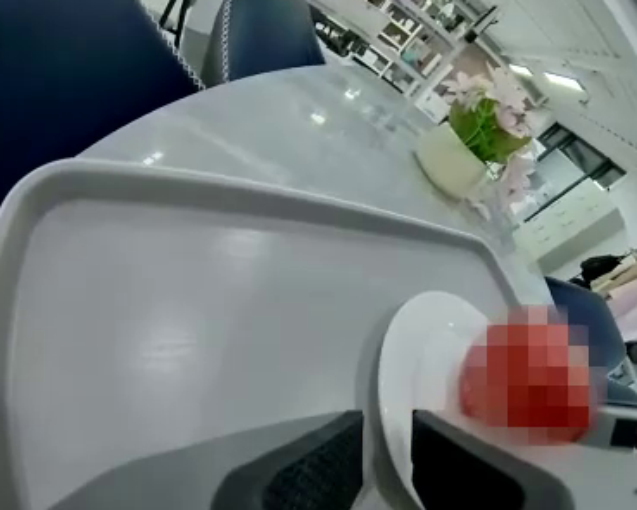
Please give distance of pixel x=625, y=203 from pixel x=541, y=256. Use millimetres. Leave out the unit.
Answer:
1590
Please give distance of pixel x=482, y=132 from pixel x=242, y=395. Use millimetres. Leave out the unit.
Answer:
419
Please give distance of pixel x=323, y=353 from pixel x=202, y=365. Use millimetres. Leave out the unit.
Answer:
54
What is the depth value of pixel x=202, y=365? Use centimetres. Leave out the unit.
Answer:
9.5
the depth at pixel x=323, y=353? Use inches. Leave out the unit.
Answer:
4.7
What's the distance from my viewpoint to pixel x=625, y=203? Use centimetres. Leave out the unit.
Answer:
209.7
